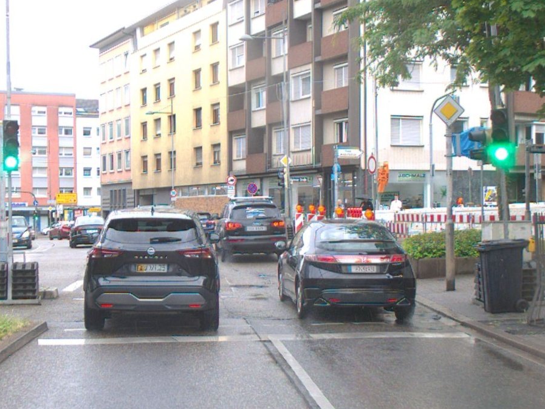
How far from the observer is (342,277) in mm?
14356

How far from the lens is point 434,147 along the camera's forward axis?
5636 cm

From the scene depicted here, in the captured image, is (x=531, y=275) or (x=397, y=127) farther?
(x=397, y=127)

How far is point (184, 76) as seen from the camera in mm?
75452

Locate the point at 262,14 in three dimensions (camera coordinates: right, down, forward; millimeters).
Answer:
(-675, -11729, 64090)

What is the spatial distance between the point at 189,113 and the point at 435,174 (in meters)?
24.3

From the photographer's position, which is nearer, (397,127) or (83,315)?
(83,315)

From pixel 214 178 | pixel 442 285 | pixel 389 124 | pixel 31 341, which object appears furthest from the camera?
pixel 214 178

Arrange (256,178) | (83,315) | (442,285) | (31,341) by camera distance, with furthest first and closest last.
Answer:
(256,178)
(442,285)
(83,315)
(31,341)

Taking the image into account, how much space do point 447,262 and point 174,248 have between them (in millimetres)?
10243

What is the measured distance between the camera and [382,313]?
14520 millimetres

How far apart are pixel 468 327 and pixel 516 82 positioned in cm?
334

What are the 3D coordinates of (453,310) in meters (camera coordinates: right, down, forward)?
(2.79, 1.57, 15.53)

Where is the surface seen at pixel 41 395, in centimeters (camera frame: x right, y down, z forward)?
(-199, 156, 827)

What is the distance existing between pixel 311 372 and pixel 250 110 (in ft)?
183

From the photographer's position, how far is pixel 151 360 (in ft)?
34.9

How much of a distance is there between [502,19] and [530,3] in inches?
53.8

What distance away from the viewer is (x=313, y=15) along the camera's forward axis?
57632 millimetres

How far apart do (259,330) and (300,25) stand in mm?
48662

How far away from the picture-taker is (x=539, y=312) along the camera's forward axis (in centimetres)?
1381

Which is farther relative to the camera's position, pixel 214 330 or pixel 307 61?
pixel 307 61

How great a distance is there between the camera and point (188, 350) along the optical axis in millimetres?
11245

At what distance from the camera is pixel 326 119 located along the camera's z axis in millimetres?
57420
